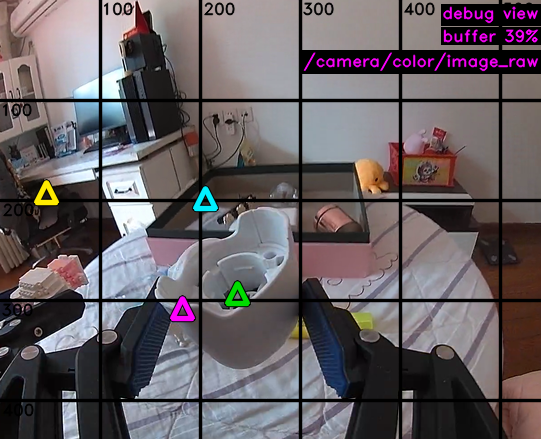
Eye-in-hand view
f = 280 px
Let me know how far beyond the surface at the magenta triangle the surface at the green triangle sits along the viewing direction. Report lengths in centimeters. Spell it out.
Three centimetres

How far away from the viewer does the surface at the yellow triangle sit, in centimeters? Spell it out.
One hundred thirty-five centimetres

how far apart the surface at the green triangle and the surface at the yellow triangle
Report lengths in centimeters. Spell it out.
One hundred ninety centimetres

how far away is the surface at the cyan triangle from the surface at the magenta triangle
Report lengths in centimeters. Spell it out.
Forty-four centimetres

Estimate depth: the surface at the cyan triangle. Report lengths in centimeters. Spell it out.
Fifty centimetres

